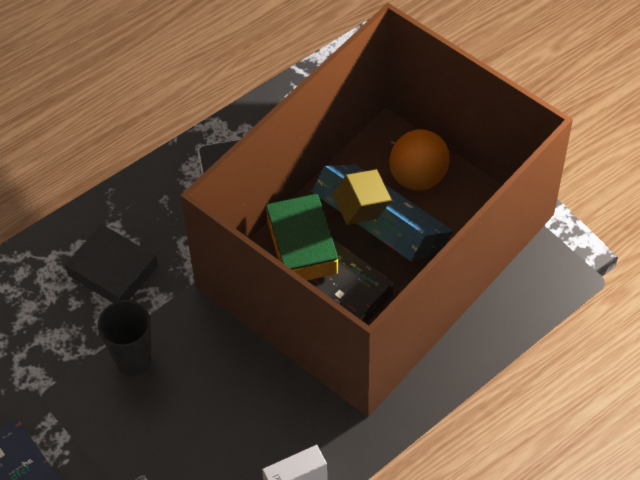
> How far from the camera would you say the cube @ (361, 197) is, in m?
2.01
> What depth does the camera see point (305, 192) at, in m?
2.19
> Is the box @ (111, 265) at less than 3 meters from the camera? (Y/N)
Y
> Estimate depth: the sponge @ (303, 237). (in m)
2.05
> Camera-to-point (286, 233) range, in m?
2.06
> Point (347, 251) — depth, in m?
2.09
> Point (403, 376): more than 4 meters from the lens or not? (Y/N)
N
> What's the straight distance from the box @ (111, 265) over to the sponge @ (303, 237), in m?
0.26
